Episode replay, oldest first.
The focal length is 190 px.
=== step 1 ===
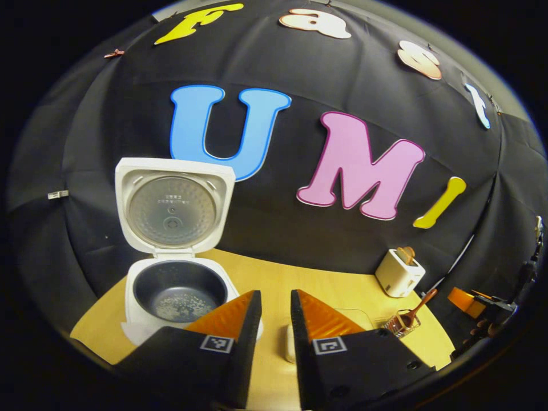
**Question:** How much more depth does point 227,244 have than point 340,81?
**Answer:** approximately 300 mm

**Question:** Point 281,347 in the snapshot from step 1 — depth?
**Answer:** approximately 324 mm

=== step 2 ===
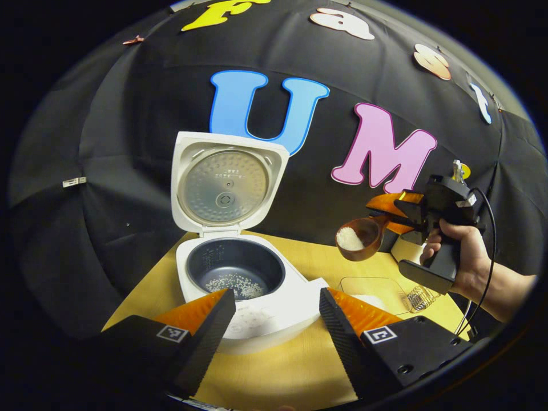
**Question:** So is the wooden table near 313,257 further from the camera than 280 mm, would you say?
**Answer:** yes

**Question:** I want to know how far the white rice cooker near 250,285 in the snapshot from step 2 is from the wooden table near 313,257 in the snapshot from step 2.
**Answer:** approximately 333 mm

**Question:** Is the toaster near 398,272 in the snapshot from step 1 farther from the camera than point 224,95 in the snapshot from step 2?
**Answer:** yes

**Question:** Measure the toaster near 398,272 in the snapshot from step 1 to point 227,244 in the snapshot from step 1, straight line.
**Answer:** approximately 687 mm

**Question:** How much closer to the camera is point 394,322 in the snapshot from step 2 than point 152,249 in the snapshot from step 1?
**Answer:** 282 mm

